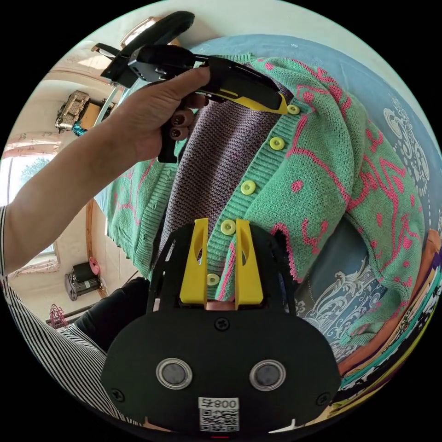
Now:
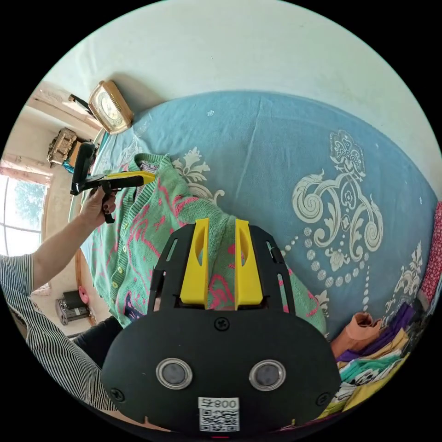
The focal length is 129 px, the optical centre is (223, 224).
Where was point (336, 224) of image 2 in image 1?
out of view
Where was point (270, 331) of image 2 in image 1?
on the gripper
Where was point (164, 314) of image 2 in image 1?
on the gripper
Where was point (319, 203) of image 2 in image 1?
out of view
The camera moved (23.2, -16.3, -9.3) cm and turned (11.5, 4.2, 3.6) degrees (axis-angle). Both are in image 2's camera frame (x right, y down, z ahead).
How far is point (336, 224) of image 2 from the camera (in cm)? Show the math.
Same point in image 1: out of view, so can't triangulate
Estimated depth ~ 19.1 cm
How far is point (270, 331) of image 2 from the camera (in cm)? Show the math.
Same point in image 1: it moves with the camera, so can't triangulate
Estimated depth ~ 4.1 cm
